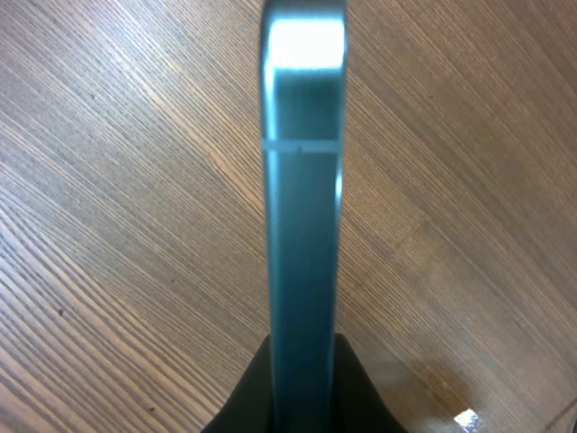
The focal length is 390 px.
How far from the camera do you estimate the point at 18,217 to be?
11.45 inches

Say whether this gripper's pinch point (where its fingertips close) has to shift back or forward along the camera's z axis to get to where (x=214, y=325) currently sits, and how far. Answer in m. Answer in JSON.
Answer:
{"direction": "forward", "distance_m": 0.222}

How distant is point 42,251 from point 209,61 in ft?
0.619

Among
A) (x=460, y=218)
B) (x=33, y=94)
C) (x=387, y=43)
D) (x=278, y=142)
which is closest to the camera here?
(x=278, y=142)

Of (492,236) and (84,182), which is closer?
(84,182)

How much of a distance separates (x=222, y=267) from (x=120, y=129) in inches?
5.11

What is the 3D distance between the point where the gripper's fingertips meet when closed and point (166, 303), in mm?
240

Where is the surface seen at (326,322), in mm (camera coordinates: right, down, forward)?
(6, 16, 60)

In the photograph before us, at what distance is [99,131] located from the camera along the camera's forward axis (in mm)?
294

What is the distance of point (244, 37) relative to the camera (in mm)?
305

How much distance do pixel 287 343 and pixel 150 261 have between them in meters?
0.267

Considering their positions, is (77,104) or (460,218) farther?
(460,218)

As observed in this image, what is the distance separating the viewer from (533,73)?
34.2 centimetres

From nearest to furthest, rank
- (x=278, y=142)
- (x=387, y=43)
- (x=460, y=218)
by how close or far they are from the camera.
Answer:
(x=278, y=142), (x=387, y=43), (x=460, y=218)

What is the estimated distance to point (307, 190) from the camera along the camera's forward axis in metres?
0.052

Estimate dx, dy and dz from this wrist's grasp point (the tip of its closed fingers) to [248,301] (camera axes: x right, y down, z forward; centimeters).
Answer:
(-3.6, 3.5, 22.5)

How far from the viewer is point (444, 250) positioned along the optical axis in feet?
1.122

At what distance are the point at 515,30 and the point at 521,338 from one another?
286mm

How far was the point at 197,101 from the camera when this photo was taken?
303 millimetres

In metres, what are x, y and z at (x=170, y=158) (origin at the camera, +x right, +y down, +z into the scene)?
(-0.090, -0.045, 0.303)

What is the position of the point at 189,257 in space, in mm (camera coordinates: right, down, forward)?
(-77, 33, 310)

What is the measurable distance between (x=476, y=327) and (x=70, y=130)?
0.378 metres

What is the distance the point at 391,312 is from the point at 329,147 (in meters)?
0.315

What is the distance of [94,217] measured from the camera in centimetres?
29.8

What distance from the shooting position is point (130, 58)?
0.294 m

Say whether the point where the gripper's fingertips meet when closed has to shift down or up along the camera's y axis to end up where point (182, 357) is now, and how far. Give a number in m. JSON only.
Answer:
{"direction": "down", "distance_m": 0.079}

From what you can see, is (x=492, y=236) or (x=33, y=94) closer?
(x=33, y=94)
